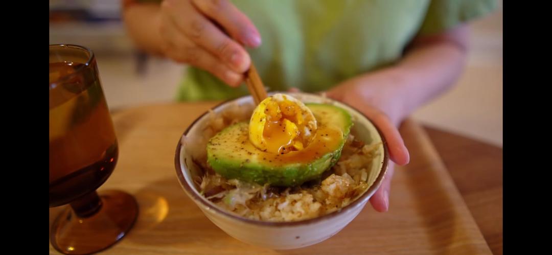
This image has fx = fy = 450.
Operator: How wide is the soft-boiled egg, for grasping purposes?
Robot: 4.2 centimetres
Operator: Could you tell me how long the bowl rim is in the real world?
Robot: 12.8 centimetres
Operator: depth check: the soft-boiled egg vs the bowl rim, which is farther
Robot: The soft-boiled egg
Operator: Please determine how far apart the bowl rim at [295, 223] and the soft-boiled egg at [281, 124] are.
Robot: 7.6 centimetres
